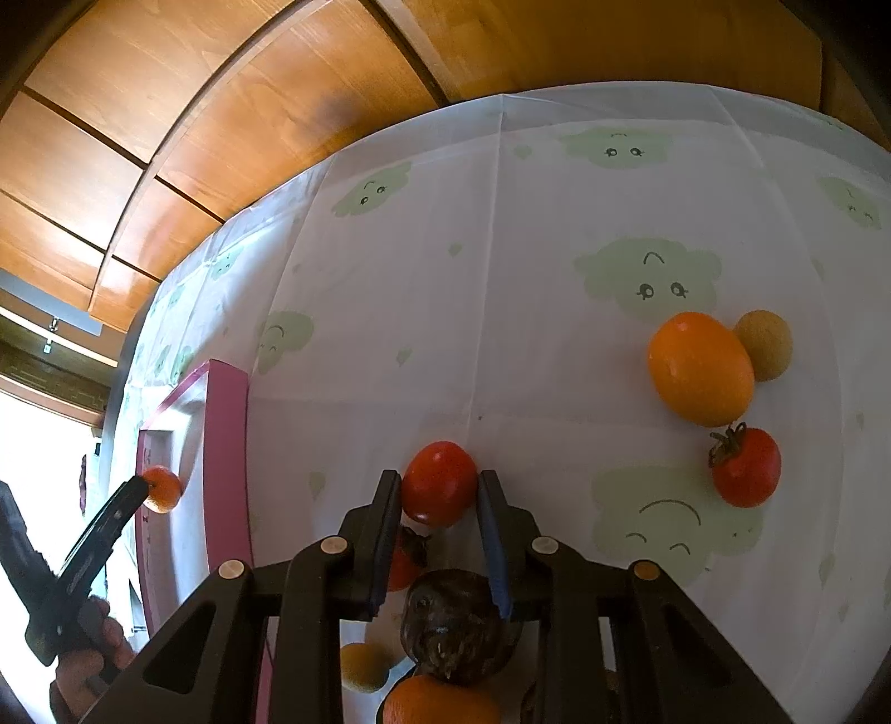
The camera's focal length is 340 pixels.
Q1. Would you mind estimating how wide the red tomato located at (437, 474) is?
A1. 2.5 centimeters

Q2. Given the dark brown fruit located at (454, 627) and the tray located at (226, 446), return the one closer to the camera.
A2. The dark brown fruit

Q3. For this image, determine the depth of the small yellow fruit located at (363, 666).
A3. 10.0 centimeters

